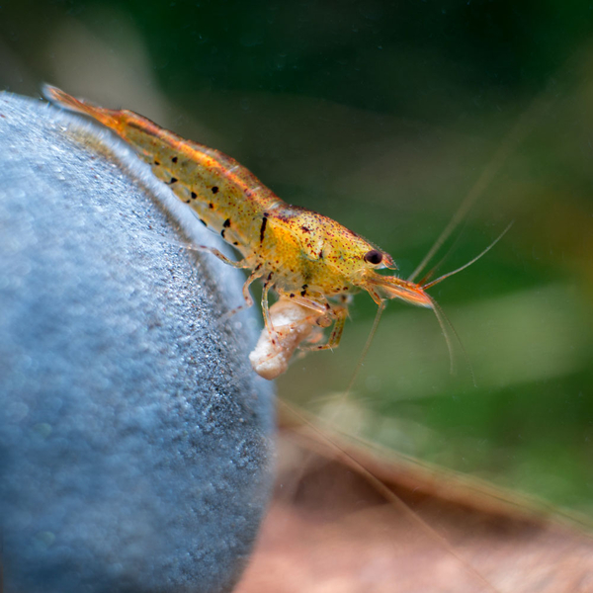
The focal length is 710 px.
The distance between the lens and the white debris is 3.6 cm.
The distance from the camera to the shrimp near (x=269, y=235) is 4.1 cm.
Point (x=125, y=440) lies at roughly 2.7 cm from the camera.
From where the picture was taken, point (x=456, y=90) is about 4.6 cm away.
Point (x=231, y=209) sits 4.1 cm from the camera.
Measured from the camera, point (x=574, y=30) is 4.5 cm away.
